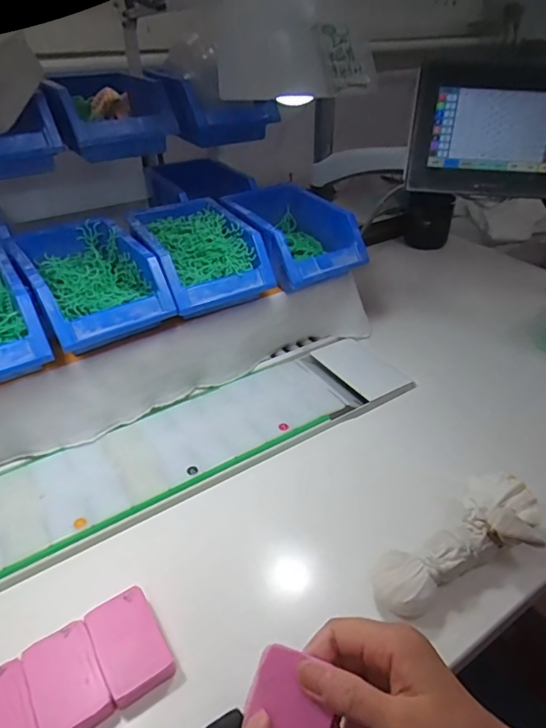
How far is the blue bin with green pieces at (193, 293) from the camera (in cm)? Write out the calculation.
Endpoints: (128, 218), (276, 285)
Physical size ≈ 20.1 cm
Size in the image = √((276 - 128)² + (285 - 218)²) = 162 px
Focal length ≈ 490 px
Distance from the camera = focal length × physical size / size in the image = 490 × 20.1 / 162 = 60.8 cm
